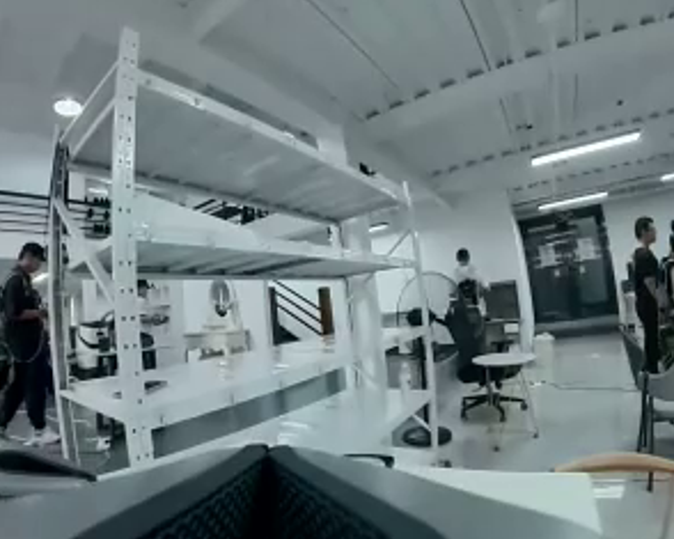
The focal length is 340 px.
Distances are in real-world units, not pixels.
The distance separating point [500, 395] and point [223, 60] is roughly 3.50 m.
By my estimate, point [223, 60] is 1.75 m from the camera.
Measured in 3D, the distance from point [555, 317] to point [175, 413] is 5.71 m.
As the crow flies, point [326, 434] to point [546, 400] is 2.83 m.
